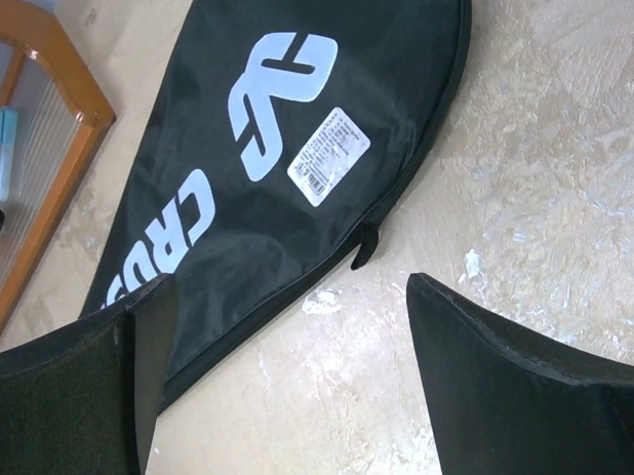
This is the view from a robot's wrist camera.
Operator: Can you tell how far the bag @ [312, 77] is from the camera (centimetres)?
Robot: 28.2 centimetres
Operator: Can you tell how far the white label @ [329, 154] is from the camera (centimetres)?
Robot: 28.5 centimetres
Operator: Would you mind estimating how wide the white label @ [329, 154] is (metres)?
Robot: 0.034 metres
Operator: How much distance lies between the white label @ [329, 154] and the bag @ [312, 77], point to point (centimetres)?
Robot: 5.0 centimetres
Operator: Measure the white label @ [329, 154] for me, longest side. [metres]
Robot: 0.056 metres
